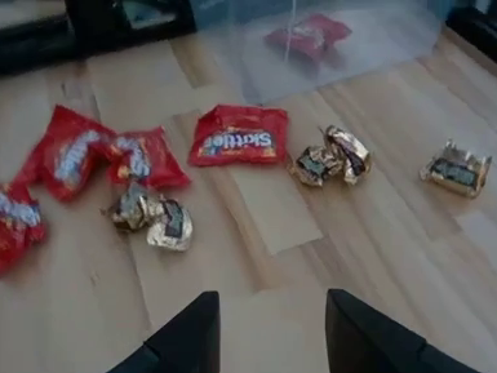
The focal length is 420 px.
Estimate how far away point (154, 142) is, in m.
0.344
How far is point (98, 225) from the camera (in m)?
0.323
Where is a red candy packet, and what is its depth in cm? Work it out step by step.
Position in the image: (240, 131)
Endpoints: (195, 135), (285, 135)
Span in pixels = 285 - 195 = 90 px
Physical span: about 7.8 cm
Distance from the camera = focal length * physical span / span in pixels = 420 * 7.8 / 90 = 36.4 cm
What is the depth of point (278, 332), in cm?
26.4
